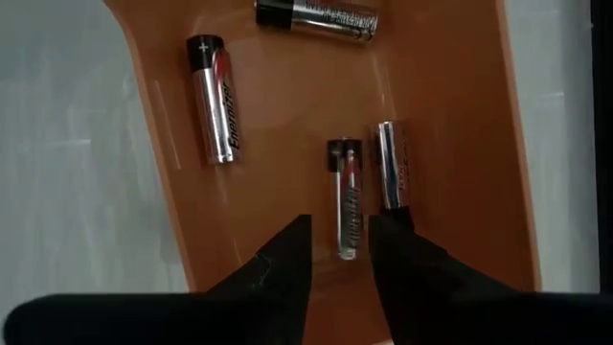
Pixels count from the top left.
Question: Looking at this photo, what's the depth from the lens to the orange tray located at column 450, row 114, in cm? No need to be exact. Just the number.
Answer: 11

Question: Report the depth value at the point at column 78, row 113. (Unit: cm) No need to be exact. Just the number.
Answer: 13

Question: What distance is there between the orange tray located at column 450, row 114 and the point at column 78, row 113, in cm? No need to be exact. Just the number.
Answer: 15

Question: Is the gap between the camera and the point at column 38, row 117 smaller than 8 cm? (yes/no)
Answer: No

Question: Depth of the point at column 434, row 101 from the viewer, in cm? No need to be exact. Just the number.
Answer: 12

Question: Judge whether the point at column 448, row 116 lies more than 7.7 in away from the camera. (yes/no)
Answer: No

